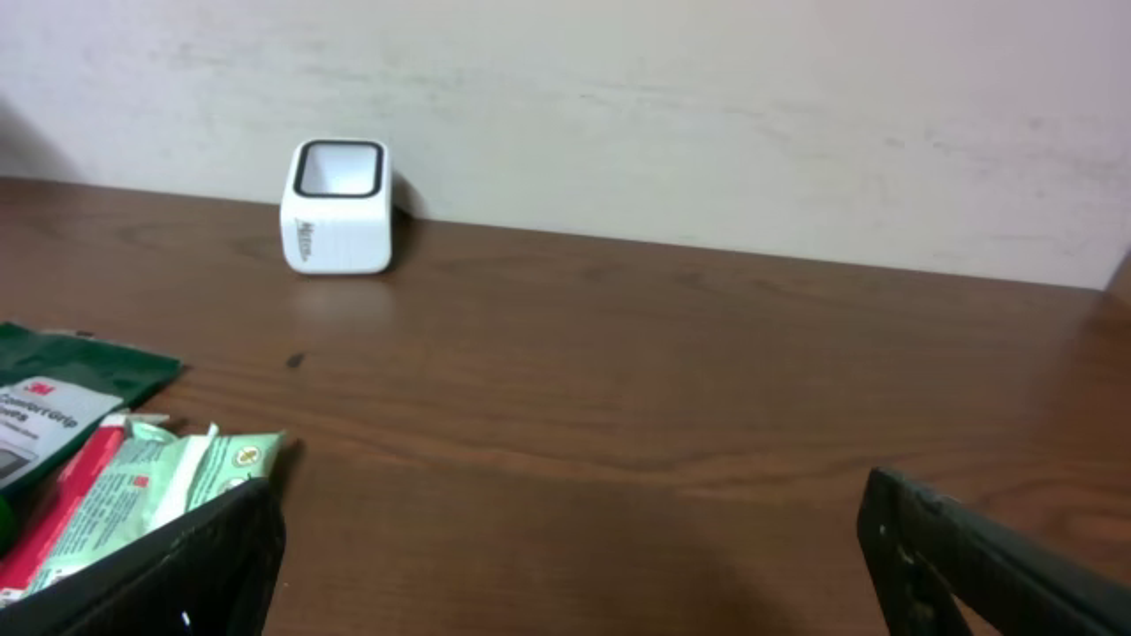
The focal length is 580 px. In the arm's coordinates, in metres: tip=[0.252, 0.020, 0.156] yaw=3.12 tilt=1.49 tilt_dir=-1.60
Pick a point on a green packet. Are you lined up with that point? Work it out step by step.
Green packet: pixel (170, 470)
Going straight down, the gripper lands: below the image
Error right in the image ≈ -0.177 m
Error up in the image ≈ 0.132 m
Image right, in the arm's axes = (cos(yaw), sin(yaw)) = (cos(3.12), sin(3.12)) = (-1.000, 0.022)
Image up, in the arm's axes = (-sin(yaw), cos(yaw)) = (-0.022, -1.000)
Move = error right × image right + error up × image up = -0.177 × (-1.000, 0.022) + 0.132 × (-0.022, -1.000) = (0.174, -0.136) m
New position = tip + move = (0.252, 0.020) + (0.174, -0.136) = (0.426, -0.116) m
Distance to move = √(0.174² + (-0.136)²) = 0.221 m
Lined up (within 0.02 m)? 0.221 ≥ 0.02, so no
